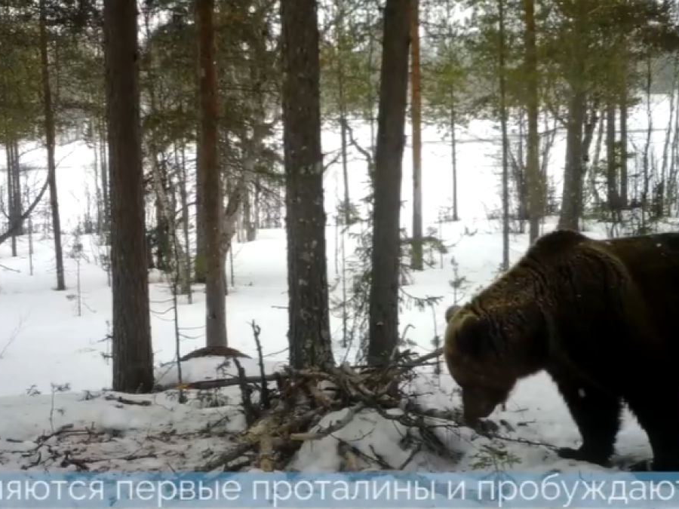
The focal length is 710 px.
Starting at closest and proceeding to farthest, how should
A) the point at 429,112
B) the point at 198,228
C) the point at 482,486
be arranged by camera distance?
1. the point at 482,486
2. the point at 198,228
3. the point at 429,112

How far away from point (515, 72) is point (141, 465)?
38.8 ft

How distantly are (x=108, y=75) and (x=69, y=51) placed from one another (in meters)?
9.12

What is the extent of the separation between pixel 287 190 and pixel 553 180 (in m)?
11.3

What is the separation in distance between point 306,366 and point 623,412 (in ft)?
9.07

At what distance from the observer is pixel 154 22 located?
44.5ft

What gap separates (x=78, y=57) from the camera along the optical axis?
1538 cm

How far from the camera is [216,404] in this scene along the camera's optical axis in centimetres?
661

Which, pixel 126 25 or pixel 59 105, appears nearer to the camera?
pixel 126 25

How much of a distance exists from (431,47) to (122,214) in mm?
13991

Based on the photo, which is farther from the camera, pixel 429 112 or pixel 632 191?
pixel 429 112

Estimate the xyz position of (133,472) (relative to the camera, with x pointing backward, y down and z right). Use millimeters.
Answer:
(-4650, 1408, -1324)

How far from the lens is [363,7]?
9.65 m

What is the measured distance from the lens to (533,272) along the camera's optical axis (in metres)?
4.78

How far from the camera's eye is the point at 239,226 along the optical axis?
3040 centimetres

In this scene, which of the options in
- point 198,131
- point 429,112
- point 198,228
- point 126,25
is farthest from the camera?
point 429,112

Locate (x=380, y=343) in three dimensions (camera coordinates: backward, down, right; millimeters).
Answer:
(-7417, 936, 434)

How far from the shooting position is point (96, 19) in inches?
466

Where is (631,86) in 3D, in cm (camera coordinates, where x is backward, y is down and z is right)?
(-1431, -349, 604)

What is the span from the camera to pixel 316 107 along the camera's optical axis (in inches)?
259

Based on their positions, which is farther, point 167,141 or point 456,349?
point 167,141

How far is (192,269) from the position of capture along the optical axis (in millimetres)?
18637

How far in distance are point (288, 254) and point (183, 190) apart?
39.5 feet
